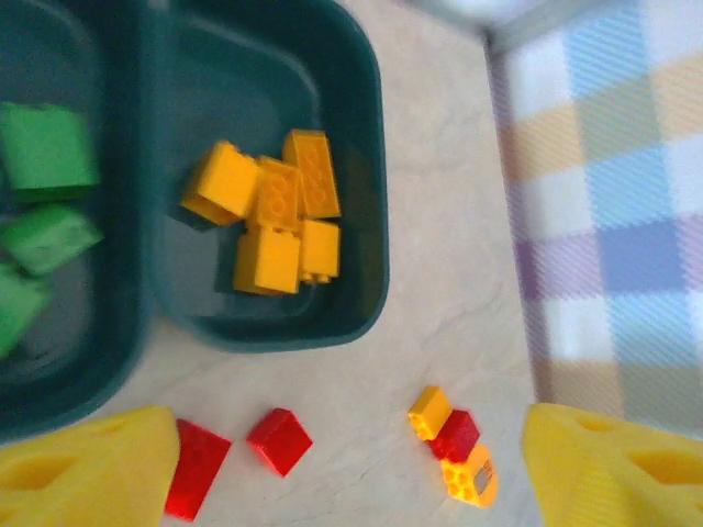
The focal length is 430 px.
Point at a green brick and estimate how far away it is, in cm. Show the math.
Position in the image: (52, 233)
Edges: (34, 211), (65, 263)
Apparent size = √((65 − 34)² + (263 − 211)²) = 61 px
True size ≈ 2.9 cm
Distance = focal length × true size / apparent size = 430 × 2.9 / 61 = 20.4 cm
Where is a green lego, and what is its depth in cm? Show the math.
Position in the image: (47, 153)
Edges: (40, 106), (56, 199)
Apparent size = √((56 − 40)² + (199 − 106)²) = 94 px
True size ≈ 4.5 cm
Distance = focal length × true size / apparent size = 430 × 4.5 / 94 = 20.6 cm
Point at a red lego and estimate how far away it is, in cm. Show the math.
Position in the image: (279, 439)
Edges: (260, 421), (299, 459)
Apparent size = √((299 − 260)² + (459 − 421)²) = 54 px
True size ≈ 3.7 cm
Distance = focal length × true size / apparent size = 430 × 3.7 / 54 = 29.5 cm
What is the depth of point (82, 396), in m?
0.187
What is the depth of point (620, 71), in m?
0.524
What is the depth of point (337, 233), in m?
0.323
